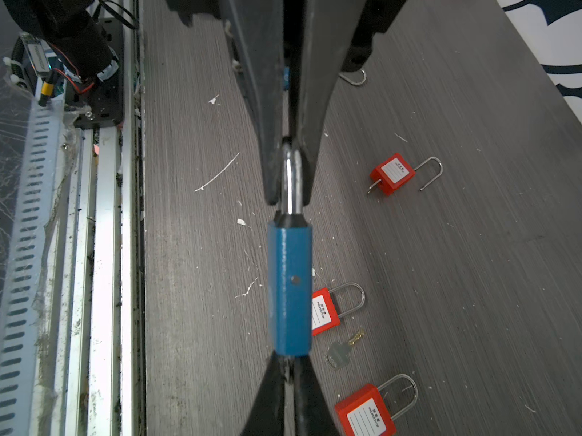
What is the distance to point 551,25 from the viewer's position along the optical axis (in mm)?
461

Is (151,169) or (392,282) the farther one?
(151,169)

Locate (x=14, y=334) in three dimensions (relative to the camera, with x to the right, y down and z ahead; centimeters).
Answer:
(-28.2, 11.2, 24.8)

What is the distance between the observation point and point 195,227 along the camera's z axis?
0.306m

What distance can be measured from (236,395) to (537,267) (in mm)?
405

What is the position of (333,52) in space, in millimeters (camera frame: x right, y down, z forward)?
(14, -52, 82)

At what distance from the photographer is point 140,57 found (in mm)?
393

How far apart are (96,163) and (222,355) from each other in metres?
0.288

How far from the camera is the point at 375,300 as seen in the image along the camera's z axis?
0.959ft

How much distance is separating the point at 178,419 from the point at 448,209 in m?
0.398

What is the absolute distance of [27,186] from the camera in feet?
0.990

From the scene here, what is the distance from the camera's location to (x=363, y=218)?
327mm

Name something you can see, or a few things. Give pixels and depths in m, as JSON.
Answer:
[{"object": "blue padlock", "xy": [290, 287], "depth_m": 0.076}]

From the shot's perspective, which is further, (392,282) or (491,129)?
(491,129)

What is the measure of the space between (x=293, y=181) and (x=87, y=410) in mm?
312

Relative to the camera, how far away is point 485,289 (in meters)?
0.309

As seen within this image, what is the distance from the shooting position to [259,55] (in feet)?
0.257

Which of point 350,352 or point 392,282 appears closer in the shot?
point 350,352
